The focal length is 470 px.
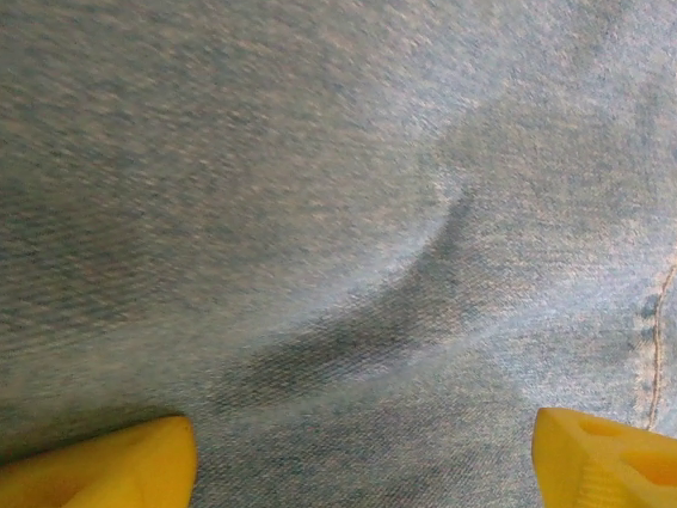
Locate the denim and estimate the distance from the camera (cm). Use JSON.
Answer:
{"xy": [346, 216], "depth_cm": 9.5}

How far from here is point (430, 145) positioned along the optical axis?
0.338 ft

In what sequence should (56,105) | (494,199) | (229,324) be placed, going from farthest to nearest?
(494,199)
(229,324)
(56,105)

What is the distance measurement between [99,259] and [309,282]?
0.126 ft

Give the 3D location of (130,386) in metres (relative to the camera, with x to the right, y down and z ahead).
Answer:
(-0.037, 0.024, 0.082)

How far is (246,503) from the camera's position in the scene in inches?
3.80

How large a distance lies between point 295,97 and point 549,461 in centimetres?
8.2

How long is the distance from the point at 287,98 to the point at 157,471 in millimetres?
70

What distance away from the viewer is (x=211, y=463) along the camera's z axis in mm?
92

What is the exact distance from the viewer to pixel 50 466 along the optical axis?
0.238 ft

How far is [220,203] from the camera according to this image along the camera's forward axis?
0.083 m

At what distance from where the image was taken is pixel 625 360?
0.523 feet

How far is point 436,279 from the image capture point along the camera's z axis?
0.109 metres

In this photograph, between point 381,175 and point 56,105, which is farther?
point 381,175

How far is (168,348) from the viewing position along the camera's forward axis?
0.084m

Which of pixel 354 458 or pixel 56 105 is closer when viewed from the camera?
pixel 56 105

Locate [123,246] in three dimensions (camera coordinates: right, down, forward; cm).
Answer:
(-3.5, -0.1, 7.6)

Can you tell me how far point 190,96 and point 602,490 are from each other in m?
0.088
